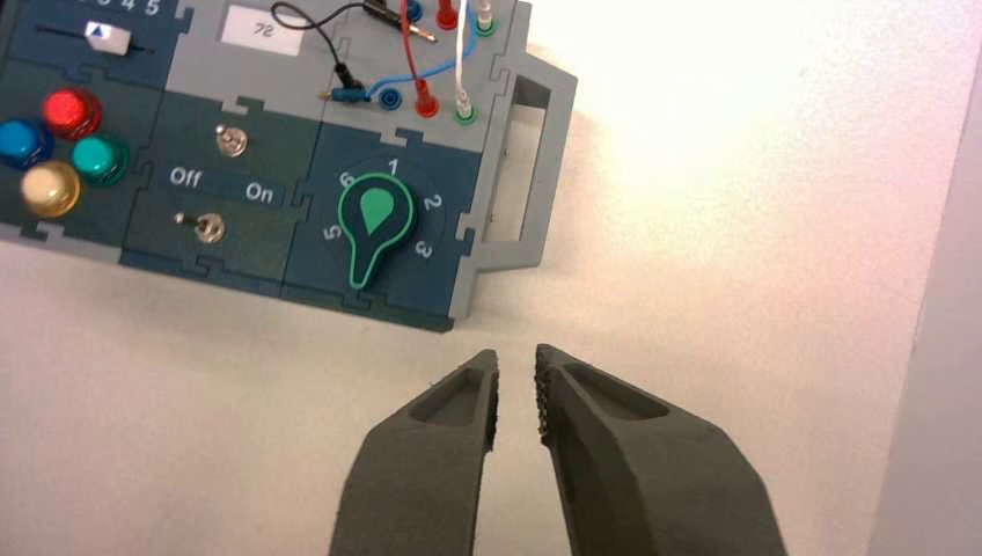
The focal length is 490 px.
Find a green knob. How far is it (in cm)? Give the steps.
Position in the image: (100, 153)
Endpoints: (100, 133), (100, 184)
Size in pixels = 184 − 133 = 51 px
True size ≈ 3.0 cm
Depth = focal length × true size ÷ size in pixels = 490 × 3.0 ÷ 51 = 28.8 cm
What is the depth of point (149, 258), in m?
0.29
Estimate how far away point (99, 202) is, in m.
0.29
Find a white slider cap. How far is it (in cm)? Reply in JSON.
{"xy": [107, 37], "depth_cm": 28.4}
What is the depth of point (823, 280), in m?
0.37
